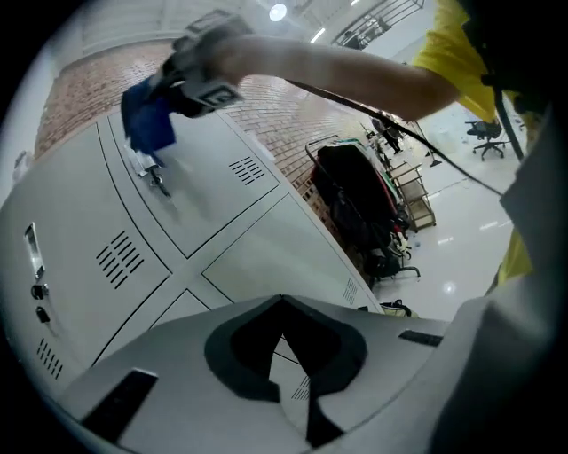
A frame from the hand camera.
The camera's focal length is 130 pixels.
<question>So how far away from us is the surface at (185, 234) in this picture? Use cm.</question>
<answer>Approximately 18.5cm.</answer>
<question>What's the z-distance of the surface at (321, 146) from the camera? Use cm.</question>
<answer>Approximately 100.7cm.</answer>
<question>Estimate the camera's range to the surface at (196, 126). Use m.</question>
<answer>Approximately 0.242m.</answer>
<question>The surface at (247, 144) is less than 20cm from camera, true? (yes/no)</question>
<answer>No.</answer>
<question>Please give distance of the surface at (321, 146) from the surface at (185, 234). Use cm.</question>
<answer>Approximately 116.5cm.</answer>
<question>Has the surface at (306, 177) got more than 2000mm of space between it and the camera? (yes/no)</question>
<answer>No.</answer>
